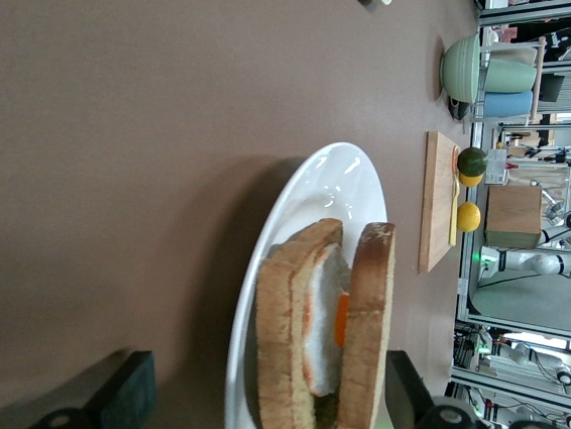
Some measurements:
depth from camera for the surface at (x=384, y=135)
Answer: I'd say 42.8 centimetres.
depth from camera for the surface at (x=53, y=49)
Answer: I'd say 12.0 centimetres.
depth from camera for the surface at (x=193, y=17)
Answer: I'd say 16.7 centimetres.
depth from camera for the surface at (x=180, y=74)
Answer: I'd say 16.4 centimetres.
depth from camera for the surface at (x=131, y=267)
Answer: I'd say 15.0 centimetres.
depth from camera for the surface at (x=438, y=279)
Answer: I'd say 86.1 centimetres.
